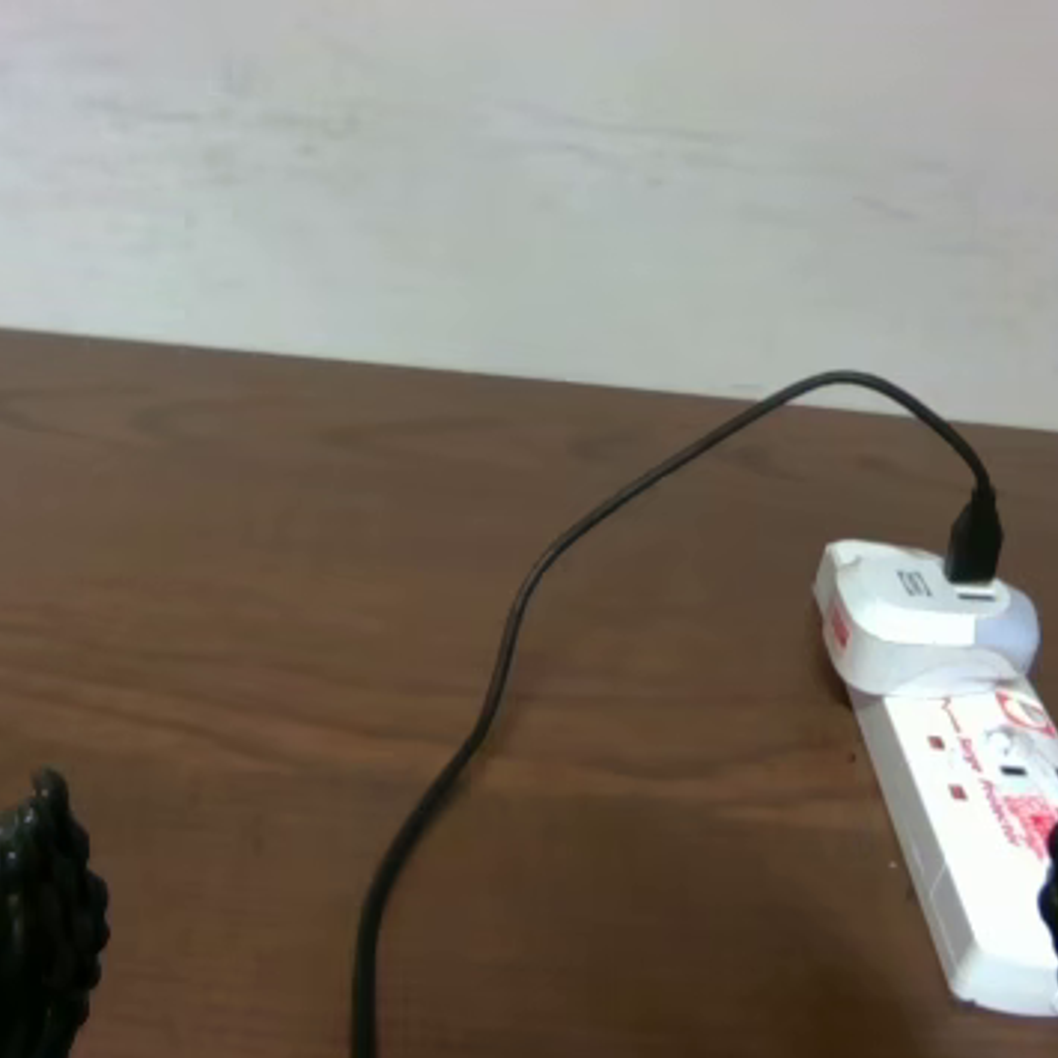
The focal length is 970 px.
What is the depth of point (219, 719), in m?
0.338
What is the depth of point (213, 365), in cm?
59.5
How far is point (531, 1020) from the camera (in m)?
0.253
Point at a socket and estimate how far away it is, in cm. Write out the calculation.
Pixel: (970, 788)
Endpoints: (950, 698), (1056, 1014)
Apparent size = √((1056 − 950)² + (1014 − 698)²) = 333 px
Real size ≈ 10.3 cm
Distance = focal length × real size / apparent size = 970 × 10.3 / 333 = 30.0 cm
